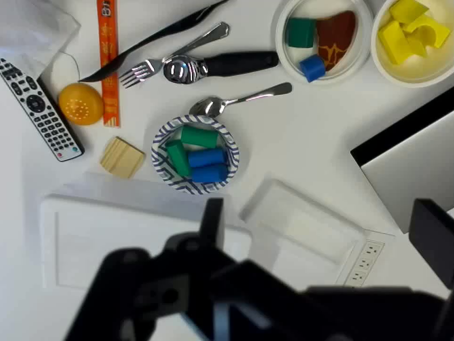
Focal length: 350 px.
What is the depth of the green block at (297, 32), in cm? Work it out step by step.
True size ≈ 4.6 cm
Edges: (285, 32), (316, 33)
Apparent size = √((316 − 285)² + (33 − 32)²) = 31 px
Depth = focal length × true size / apparent size = 350 × 4.6 / 31 = 51.9 cm
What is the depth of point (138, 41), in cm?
53.9
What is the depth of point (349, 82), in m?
0.58
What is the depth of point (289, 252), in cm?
73.4
